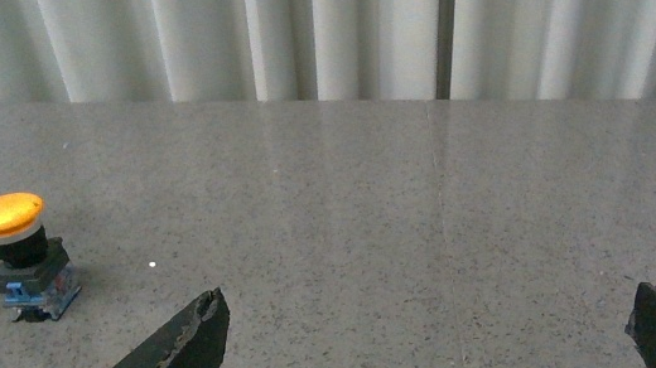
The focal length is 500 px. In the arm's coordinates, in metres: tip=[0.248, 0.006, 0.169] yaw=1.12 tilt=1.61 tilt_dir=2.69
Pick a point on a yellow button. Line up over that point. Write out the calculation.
Yellow button: pixel (8, 214)
Spot straight below the gripper: below the picture
Offset right in the picture ≈ -0.223 m
Offset up in the picture ≈ 0.167 m
Picture right, in the arm's axes = (cos(yaw), sin(yaw)) = (cos(1.12), sin(1.12)) = (0.436, 0.900)
Picture up, in the arm's axes = (-sin(yaw), cos(yaw)) = (-0.900, 0.436)
Move = offset right * picture right + offset up * picture up = -0.223 * (0.436, 0.900) + 0.167 * (-0.900, 0.436) = (-0.248, -0.128) m
New position = tip + move = (0.248, 0.006) + (-0.248, -0.128) = (0.000, -0.122) m
Distance to move = sqrt((-0.248)^2 + (-0.128)^2) = 0.279 m
Lined up already (within 0.02 m)? 0.279 >= 0.02, so no
